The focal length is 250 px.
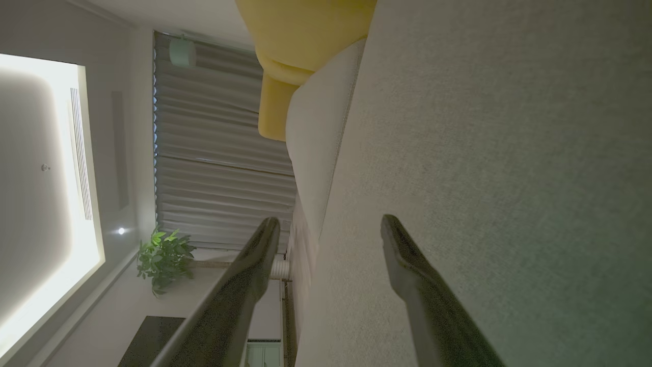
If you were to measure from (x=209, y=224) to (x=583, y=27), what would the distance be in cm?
447.7

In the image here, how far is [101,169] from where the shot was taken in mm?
2885

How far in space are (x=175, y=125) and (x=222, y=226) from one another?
65.40 inches

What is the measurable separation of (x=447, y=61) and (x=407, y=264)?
162 mm

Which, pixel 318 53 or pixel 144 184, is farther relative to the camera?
pixel 144 184

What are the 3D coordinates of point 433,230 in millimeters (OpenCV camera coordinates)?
(72, 17, 168)

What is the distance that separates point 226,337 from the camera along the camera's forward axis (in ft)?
0.202

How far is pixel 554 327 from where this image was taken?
0.099 meters

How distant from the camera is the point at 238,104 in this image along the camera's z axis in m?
3.502

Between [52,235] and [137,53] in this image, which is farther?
[137,53]

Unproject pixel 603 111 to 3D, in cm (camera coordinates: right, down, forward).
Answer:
(10.5, -3.5, 8.9)

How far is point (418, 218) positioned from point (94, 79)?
3725 mm

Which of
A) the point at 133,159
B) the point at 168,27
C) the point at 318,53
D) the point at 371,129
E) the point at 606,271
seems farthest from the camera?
the point at 133,159

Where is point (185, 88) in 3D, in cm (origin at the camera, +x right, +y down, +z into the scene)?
(-188.6, -154.9, 331.0)

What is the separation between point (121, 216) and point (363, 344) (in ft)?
14.077

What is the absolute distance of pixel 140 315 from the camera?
2758mm

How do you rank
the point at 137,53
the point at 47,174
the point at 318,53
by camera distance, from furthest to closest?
the point at 137,53 > the point at 47,174 > the point at 318,53

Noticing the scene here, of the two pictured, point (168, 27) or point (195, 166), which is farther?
point (195, 166)

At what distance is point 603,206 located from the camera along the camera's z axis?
0.088m

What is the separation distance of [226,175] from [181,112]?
1028mm

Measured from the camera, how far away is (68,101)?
225.9 cm

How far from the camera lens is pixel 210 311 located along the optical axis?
0.065m

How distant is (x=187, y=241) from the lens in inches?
131.55
